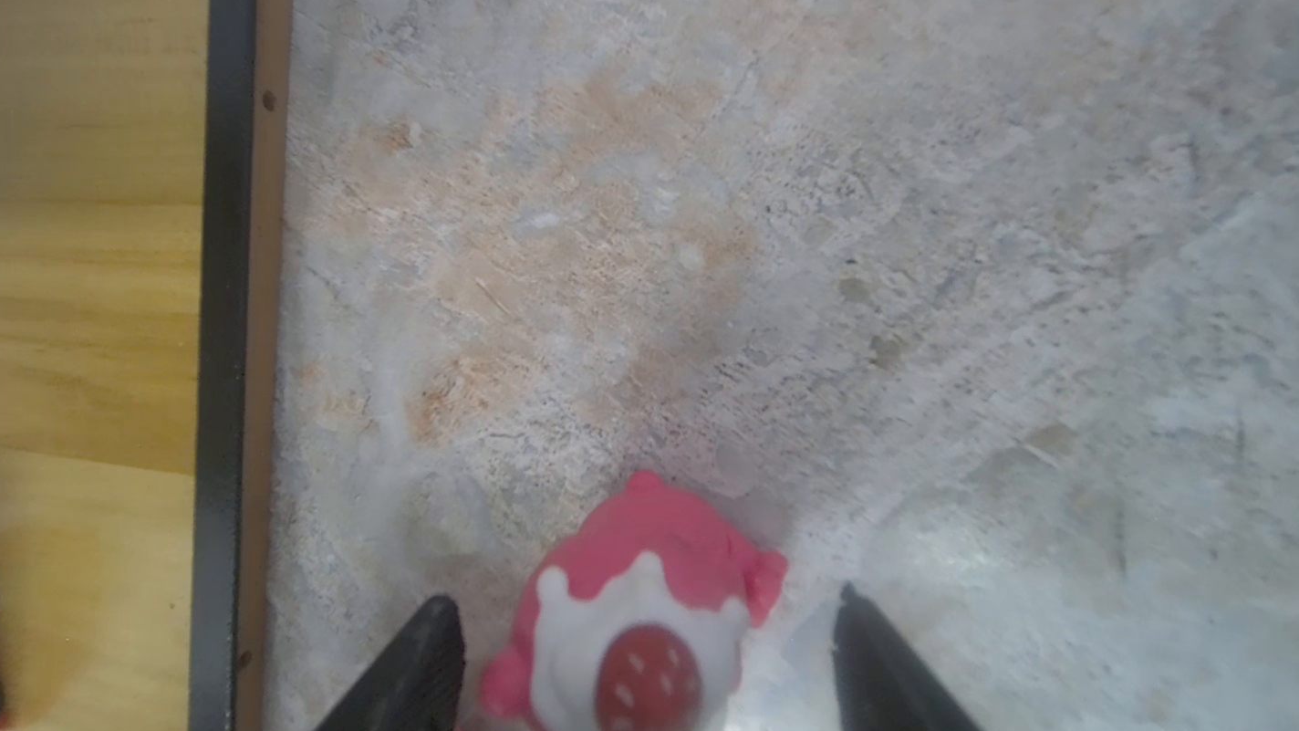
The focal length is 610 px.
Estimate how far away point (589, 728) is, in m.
0.074
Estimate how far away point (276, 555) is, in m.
0.154
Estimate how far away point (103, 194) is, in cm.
15.2
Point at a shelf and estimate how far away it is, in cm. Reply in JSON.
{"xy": [7, 209], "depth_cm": 15.8}
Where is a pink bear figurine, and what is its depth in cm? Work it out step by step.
Position in the image: (632, 644)
Endpoints: (530, 579), (738, 683)
Size in the image = sqrt((738 - 530)**2 + (683 - 579)**2) = 233 px
Real size ~ 3.1 cm
Depth = focal length * real size / size in the image = 610 * 3.1 / 233 = 8.1 cm
